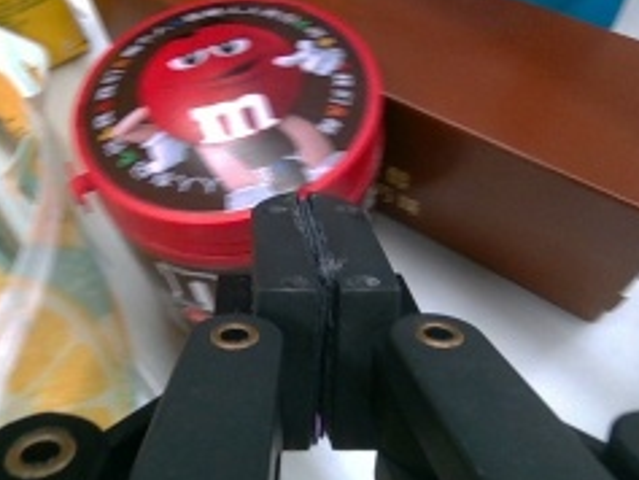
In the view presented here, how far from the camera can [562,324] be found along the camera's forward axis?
0.17 metres

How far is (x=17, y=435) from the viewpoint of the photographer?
5.4cm

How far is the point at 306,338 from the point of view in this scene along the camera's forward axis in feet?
0.24

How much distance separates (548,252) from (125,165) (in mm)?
104

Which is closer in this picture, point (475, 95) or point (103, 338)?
point (103, 338)

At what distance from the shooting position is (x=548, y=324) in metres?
0.17

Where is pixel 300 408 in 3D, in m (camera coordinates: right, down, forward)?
(-0.003, 0.022, 0.076)

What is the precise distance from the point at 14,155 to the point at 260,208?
11.0 cm

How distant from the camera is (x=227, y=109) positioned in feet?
0.39

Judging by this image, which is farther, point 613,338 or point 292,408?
point 613,338

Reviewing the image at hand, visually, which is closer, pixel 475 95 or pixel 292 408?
pixel 292 408

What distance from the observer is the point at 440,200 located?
0.16 meters

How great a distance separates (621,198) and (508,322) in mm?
56

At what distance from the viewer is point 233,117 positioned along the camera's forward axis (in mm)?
118

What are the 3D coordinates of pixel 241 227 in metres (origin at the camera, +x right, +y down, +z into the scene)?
(-0.014, -0.002, 0.100)

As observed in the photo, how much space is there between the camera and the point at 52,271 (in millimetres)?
111

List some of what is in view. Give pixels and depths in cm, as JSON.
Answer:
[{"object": "red tub", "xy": [225, 128], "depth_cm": 11.8}, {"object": "brown box", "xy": [508, 106], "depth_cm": 14.1}]

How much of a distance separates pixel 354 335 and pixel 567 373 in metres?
0.11
